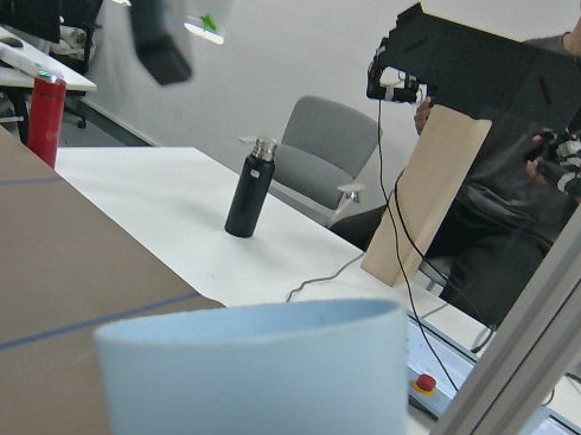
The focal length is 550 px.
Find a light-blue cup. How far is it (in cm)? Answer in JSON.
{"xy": [257, 416], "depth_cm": 11.4}
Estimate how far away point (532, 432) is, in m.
0.86
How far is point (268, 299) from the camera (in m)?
1.06
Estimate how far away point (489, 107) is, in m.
1.05
